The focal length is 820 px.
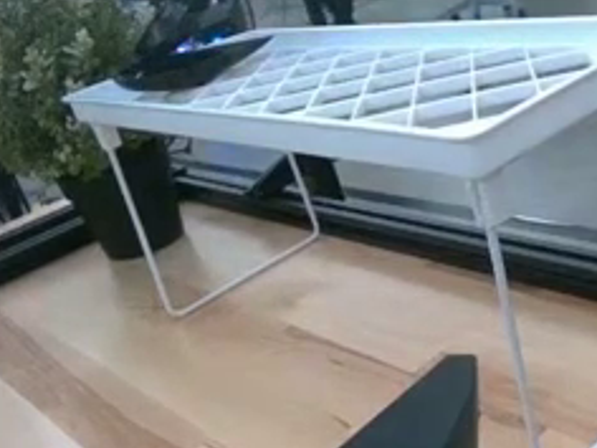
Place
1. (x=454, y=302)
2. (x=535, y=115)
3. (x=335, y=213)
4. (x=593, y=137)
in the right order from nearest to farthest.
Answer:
(x=535, y=115) < (x=454, y=302) < (x=335, y=213) < (x=593, y=137)

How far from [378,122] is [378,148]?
0.083 ft

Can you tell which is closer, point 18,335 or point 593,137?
point 18,335

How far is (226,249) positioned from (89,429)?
21.5cm

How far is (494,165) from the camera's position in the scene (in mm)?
256

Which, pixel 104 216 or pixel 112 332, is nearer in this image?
pixel 112 332

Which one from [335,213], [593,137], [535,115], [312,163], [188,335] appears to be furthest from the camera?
[593,137]

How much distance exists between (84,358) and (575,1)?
11.220 feet

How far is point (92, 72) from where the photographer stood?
61.9 centimetres

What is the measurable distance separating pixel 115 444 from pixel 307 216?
254mm

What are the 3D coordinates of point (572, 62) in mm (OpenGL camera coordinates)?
(109, 65, -316)

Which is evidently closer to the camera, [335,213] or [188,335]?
[188,335]

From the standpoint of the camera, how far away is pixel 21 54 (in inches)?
24.83

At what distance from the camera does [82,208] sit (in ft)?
2.240

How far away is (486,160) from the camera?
25.3cm

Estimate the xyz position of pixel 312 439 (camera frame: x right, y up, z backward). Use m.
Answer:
(0.008, -0.102, -0.395)

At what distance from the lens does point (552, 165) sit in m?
2.429

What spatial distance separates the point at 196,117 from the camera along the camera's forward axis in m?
0.398

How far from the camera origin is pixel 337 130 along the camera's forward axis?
0.999 ft

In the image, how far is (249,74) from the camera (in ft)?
1.554

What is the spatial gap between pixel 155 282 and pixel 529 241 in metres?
0.294

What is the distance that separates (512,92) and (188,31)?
0.271m

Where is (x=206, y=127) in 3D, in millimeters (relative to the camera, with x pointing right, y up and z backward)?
(-39, 43, -390)
